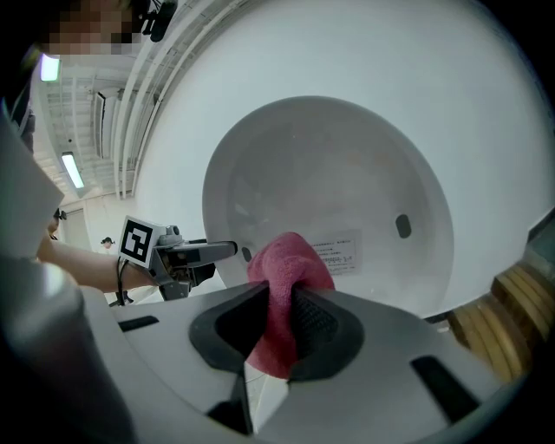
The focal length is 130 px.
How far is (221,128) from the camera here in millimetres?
660

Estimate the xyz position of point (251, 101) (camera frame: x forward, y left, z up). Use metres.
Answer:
(0.538, 0.144, 0.622)

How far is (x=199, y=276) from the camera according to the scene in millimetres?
213

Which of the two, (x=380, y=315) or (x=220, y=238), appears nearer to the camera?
(x=380, y=315)

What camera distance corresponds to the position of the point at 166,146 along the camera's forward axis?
1.033 m

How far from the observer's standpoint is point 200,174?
2.725 ft

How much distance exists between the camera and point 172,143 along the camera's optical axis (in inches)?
37.92

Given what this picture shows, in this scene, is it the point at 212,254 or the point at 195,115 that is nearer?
the point at 212,254

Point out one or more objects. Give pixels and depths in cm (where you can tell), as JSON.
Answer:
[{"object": "printed label", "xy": [340, 254]}, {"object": "pink cloth", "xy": [290, 261], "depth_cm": 10.3}]

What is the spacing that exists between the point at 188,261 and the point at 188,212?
1.088m

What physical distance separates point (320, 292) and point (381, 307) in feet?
0.135

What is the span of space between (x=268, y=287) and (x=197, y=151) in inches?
42.07

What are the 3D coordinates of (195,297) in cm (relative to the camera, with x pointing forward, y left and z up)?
(6.5, 5.0, -4.7)

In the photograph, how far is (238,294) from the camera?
0.077 meters

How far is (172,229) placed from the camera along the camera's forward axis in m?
0.186

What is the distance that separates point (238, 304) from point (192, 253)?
0.142m

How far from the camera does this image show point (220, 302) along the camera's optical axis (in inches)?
2.56

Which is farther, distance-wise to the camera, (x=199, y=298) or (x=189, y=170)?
(x=189, y=170)
